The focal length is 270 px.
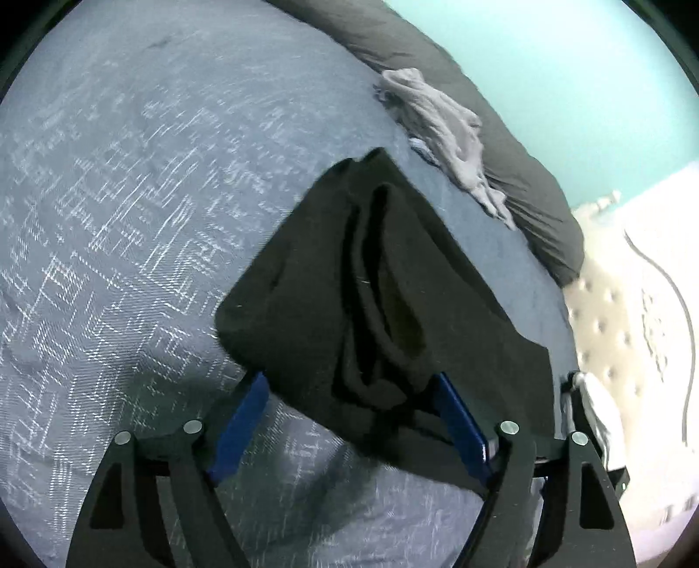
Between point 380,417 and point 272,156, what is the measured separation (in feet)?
0.639

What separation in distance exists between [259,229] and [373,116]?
1.061 feet

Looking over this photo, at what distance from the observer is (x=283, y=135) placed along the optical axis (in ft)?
0.625

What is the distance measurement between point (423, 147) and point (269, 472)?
49.5cm

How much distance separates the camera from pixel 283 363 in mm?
119

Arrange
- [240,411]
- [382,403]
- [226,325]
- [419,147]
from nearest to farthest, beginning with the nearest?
[240,411], [226,325], [382,403], [419,147]

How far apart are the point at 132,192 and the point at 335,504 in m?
0.208

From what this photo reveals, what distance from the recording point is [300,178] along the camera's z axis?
0.186m

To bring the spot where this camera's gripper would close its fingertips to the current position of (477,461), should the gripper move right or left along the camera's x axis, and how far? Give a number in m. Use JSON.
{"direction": "right", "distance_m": 0.040}

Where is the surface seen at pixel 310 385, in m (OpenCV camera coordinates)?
(-0.020, 0.044, 0.129)

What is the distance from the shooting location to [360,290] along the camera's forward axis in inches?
5.74

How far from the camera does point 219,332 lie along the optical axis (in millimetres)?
113

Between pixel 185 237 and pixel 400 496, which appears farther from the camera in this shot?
pixel 400 496

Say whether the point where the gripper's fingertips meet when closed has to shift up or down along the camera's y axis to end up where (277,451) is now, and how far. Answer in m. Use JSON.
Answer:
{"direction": "down", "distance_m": 0.043}

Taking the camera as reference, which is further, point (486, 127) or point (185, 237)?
point (486, 127)

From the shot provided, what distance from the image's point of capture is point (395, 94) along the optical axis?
391mm

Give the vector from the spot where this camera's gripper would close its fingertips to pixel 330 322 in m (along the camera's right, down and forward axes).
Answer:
(-0.010, -0.023, 0.004)

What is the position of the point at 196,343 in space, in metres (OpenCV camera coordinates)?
(-0.069, 0.020, 0.106)

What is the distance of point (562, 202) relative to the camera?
2.421ft

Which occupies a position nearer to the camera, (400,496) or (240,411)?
(240,411)

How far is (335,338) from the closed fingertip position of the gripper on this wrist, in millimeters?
17

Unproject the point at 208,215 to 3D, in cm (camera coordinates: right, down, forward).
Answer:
(-7.8, -4.5, 12.8)

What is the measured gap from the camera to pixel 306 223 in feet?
0.507

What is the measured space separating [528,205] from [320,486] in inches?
36.23

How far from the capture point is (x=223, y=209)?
13.5 centimetres

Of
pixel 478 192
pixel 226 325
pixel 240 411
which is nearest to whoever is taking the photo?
pixel 240 411

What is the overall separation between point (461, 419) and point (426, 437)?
0.102 m
